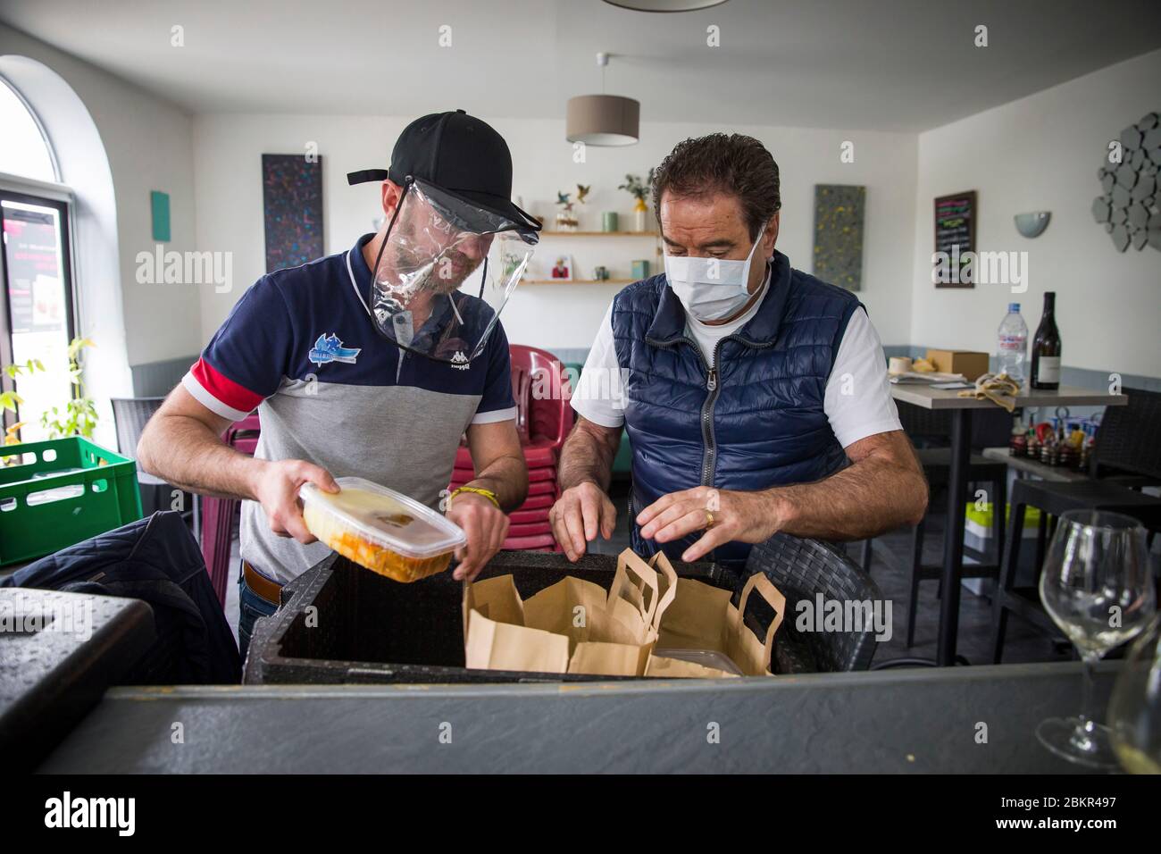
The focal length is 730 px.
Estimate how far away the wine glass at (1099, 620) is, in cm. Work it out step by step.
Edge pixels: (1099, 511), (1092, 767)
Physical size: about 27.3 cm
Size in the image = sqrt((1099 - 1092)^2 + (767 - 511)^2) = 256 px
Depth = focal length * physical size / size in the image = 730 * 27.3 / 256 = 77.8 cm
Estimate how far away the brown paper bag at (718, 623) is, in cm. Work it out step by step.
Edge pixels: (655, 618), (784, 618)
Physical size: about 18.2 cm
Size in the image = 784 - 655 = 129 px
Depth = focal length * physical size / size in the image = 730 * 18.2 / 129 = 103.0 cm
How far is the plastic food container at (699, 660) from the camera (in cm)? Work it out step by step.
Edge pixels: (656, 651), (742, 674)
Physical size: about 11.8 cm
Size in the image = sqrt((742 - 656)^2 + (674 - 651)^2) = 89 px
Depth = focal length * physical size / size in the image = 730 * 11.8 / 89 = 96.8 cm
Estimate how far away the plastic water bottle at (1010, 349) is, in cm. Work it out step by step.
Edge pixels: (1013, 301), (1011, 378)
Physical size: about 32.4 cm
Size in the image = sqrt((1013 - 1011)^2 + (378 - 301)^2) = 77 px
Depth = focal length * physical size / size in the image = 730 * 32.4 / 77 = 307.2 cm
